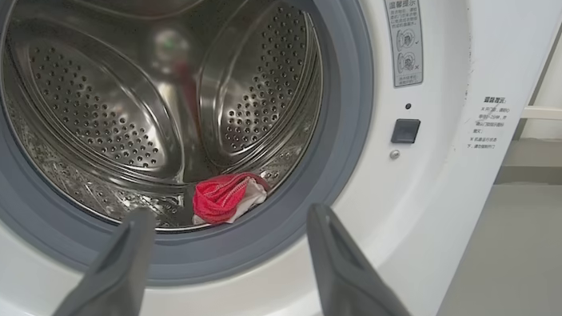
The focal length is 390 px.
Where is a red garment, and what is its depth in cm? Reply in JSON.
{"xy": [220, 190], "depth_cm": 40.1}
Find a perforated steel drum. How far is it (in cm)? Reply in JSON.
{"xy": [160, 64], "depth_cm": 61.1}
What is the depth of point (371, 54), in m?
0.288
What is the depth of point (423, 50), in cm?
29.3
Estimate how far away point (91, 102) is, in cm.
60.9
